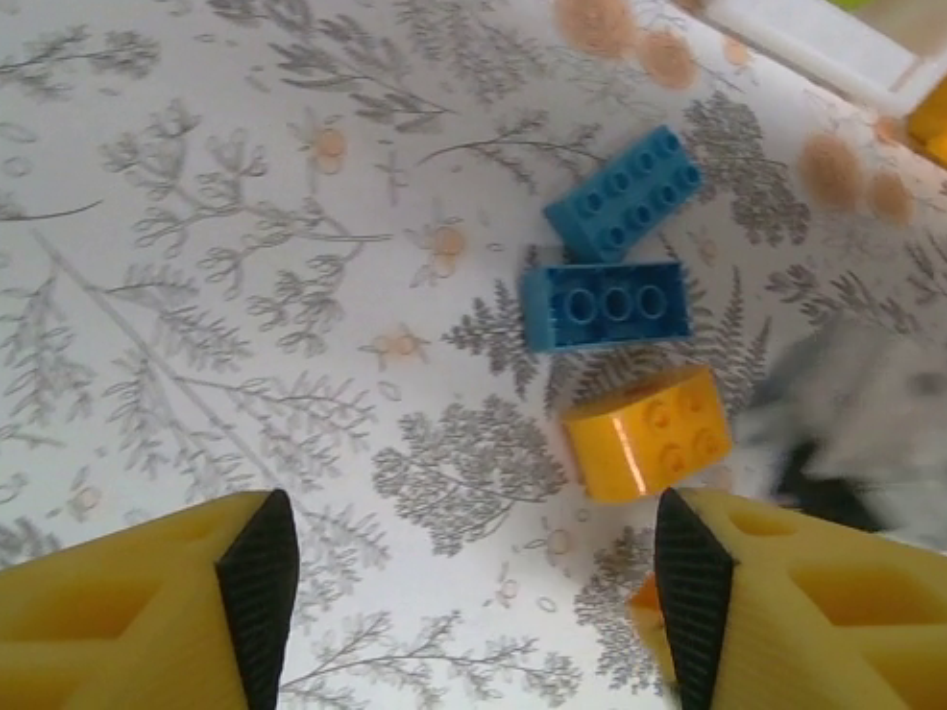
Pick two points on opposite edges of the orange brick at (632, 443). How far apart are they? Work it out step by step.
True size ≈ 5.7 cm
Edge pixels: (577, 465), (720, 409)
Size in pixels = √((720 - 577)² + (465 - 409)²) = 154 px
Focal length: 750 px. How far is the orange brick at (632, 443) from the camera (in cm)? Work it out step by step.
Distance = focal length × true size / size in pixels = 750 × 5.7 / 154 = 27.8 cm
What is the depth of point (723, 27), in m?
0.366
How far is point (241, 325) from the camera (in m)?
0.255
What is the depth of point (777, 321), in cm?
34.5
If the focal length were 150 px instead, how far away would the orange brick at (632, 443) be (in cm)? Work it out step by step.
Distance = focal length × true size / size in pixels = 150 × 5.7 / 154 = 5.6 cm
